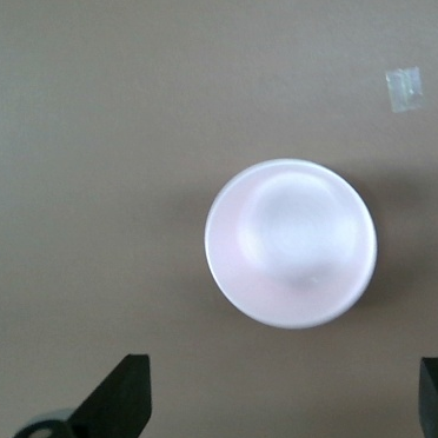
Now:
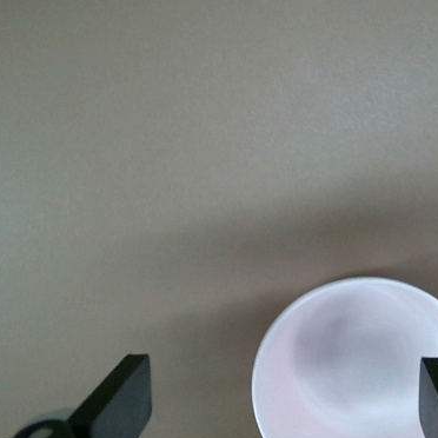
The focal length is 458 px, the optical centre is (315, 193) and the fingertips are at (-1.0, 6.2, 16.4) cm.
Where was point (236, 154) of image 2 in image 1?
[221, 59]
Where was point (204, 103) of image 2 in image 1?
[202, 14]
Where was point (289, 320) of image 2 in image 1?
[237, 185]
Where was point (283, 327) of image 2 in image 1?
[232, 190]
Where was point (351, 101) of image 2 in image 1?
[316, 31]
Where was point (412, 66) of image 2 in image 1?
[368, 10]
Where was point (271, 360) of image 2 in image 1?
[221, 216]
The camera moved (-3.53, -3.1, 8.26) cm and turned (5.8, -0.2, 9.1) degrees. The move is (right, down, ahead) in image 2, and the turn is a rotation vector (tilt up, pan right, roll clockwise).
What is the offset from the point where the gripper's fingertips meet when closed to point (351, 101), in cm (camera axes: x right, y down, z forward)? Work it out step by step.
Same point in image 1: (316, 31)
Lens distortion: small
Corrected for the turn = (316, 31) rotated by (-5.8, 0.2, -9.1) degrees = (296, 83)
Disparity in x = 296 − 351 = -55 px
Pixels from centre = 296 − 315 = -19 px
Depth = (focal length × move right − pixels from centre × move ahead) ÷ disparity = (458 × (-3.53) − (-19) × 8.26) ÷ (-55) = (-1616.74 − (-156.94)) ÷ (-55) = -1459.8 ÷ (-55) = 26.5 cm
Right of the camera = (x − centre x) × depth ÷ focal length = (351 − 315) × 26.5 ÷ 458 = 2.1 cm
Down from the camera = (y − centre y) × depth ÷ focal length = (101 − 193) × 26.5 ÷ 458 = -5.3 cm
Offset = (right, down, depth) − fingertips = (2.1, -5.3, 26.5) − (-1.0, 6.2, 16.4) = (3.1, -11.5, 10.1) cm
Between the fingers? no
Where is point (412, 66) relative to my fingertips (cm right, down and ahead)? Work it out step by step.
Same point in image 1: (368, 10)
Lens distortion: small
Corrected for the turn = (368, 10) rotated by (-5.8, 0.2, -9.1) degrees = (343, 56)
Disparity in x = 343 − 412 = -69 px
Pixels from centre = 343 − 315 = 28 px
Depth = (focal length × move right − pixels from centre × move ahead) ÷ disparity = (458 × (-3.53) − 28 × 8.26) ÷ (-69) = (-1616.74 − 231.28) ÷ (-69) = -1848.02 ÷ (-69) = 26.8 cm
Right of the camera = (x − centre x) × depth ÷ focal length = (412 − 315) × 26.8 ÷ 458 = 5.7 cm
Down from the camera = (y − centre y) × depth ÷ focal length = (66 − 193) × 26.8 ÷ 458 = -7.4 cm
Offset = (right, down, depth) − fingertips = (5.7, -7.4, 26.8) − (-1.0, 6.2, 16.4) = (6.7, -13.6, 10.4) cm
Between the fingers? no
